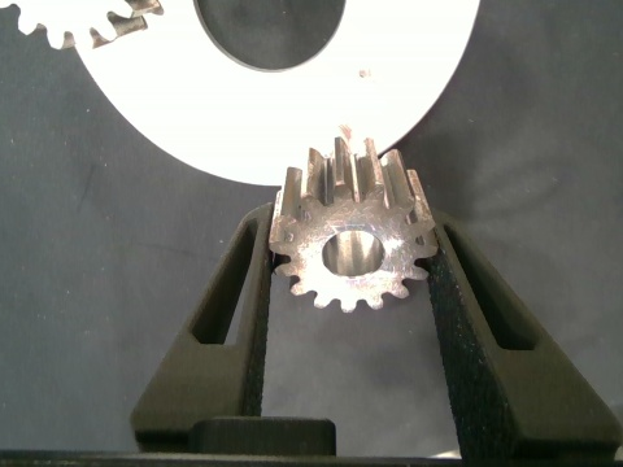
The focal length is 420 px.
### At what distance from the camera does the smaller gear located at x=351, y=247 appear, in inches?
4.5 inches

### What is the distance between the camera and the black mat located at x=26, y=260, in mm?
198 millimetres

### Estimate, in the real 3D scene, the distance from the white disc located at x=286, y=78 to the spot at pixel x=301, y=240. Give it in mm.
78 millimetres

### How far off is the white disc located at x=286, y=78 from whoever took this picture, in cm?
15.4 centimetres

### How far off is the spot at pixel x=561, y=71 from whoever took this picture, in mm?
161 millimetres

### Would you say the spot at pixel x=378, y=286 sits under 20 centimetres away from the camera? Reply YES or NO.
YES

